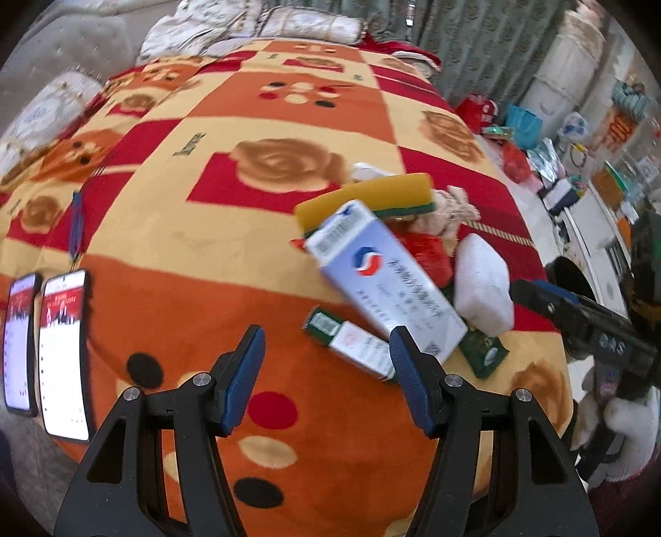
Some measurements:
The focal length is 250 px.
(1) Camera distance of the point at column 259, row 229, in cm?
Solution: 22.2
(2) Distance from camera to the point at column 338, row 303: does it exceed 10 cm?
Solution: Yes
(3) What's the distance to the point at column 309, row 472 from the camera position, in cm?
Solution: 13.1
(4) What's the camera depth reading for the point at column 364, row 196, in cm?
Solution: 16.1
